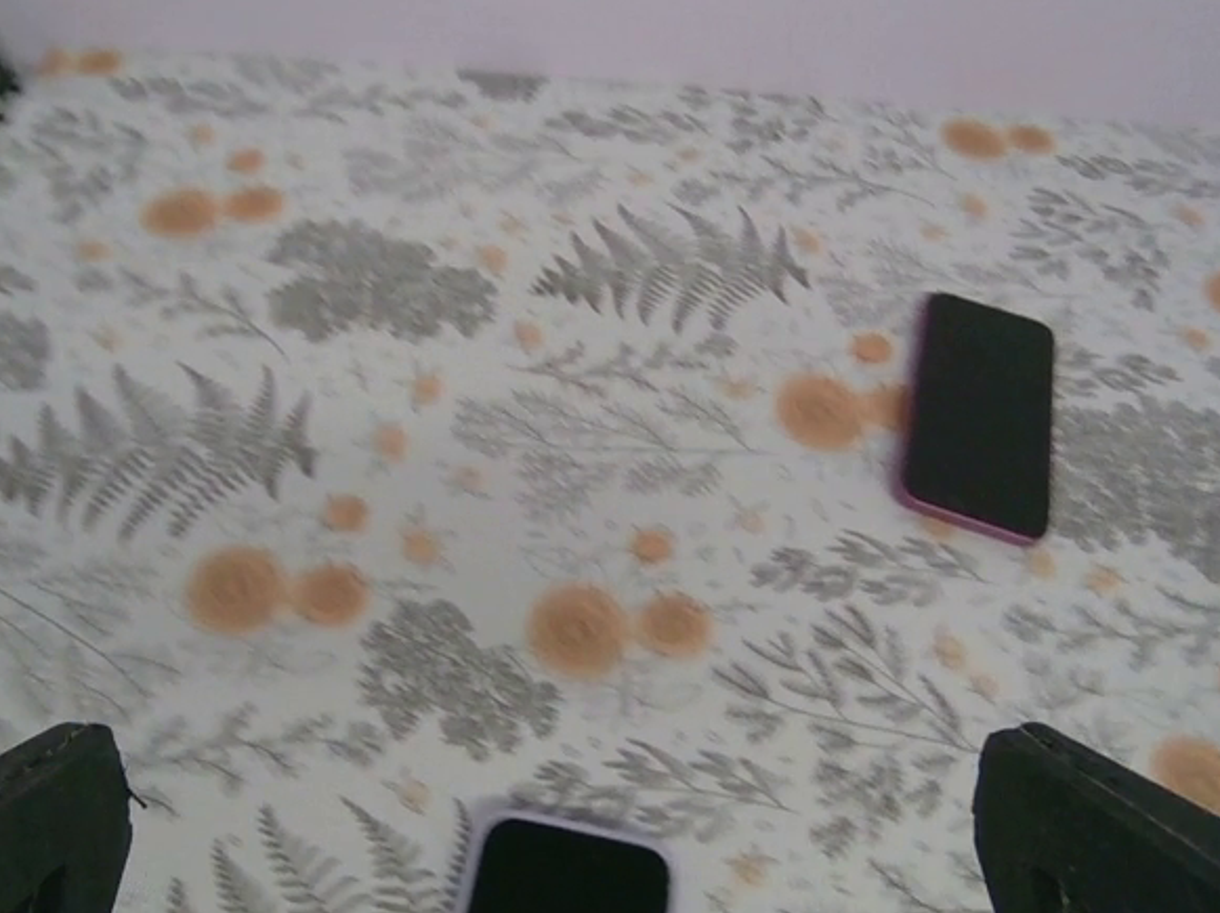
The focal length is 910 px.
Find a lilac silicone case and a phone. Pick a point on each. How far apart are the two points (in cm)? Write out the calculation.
Lilac silicone case: pixel (492, 815), depth ≈ 34.0 cm
Phone: pixel (975, 469), depth ≈ 43.1 cm
Gap across the image ≈ 25.9 cm
Depth gap = 43.1 − 34.0 = 9.1 cm
Distance = √(gap across the image² + depth gap²) = √(25.9² + 9.1²) = 27.5 cm
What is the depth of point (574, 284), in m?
0.495
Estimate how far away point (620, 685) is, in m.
0.372
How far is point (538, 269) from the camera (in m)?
0.500
